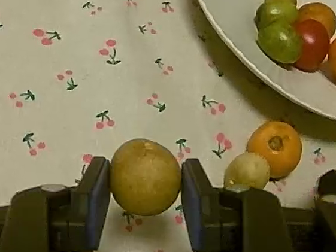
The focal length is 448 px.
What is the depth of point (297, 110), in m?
0.314
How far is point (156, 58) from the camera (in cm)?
29.8
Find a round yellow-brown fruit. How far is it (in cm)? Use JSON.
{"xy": [145, 183], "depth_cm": 14.4}
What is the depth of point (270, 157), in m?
0.258
